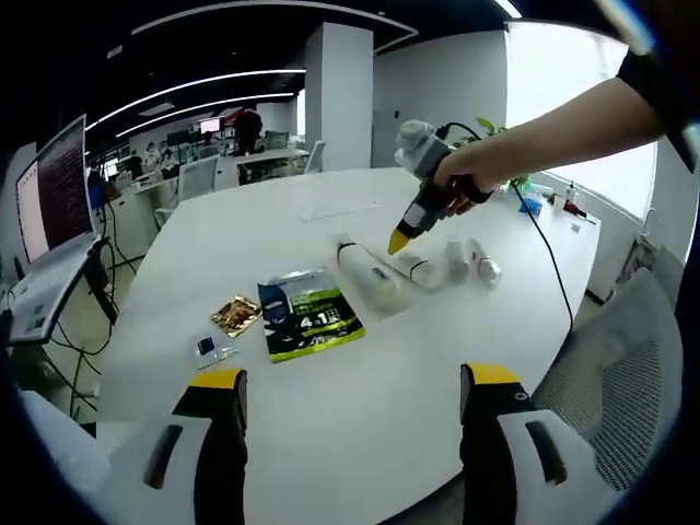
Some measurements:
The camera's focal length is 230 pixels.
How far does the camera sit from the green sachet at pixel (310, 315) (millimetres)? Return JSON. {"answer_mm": 294}
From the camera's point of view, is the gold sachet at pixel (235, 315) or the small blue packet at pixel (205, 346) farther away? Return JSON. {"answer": "gold sachet"}
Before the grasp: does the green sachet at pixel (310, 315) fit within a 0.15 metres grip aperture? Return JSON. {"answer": true}
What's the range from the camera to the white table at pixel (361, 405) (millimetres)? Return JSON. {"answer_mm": 193}
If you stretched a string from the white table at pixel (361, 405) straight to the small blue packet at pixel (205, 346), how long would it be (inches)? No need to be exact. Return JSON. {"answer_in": 8}
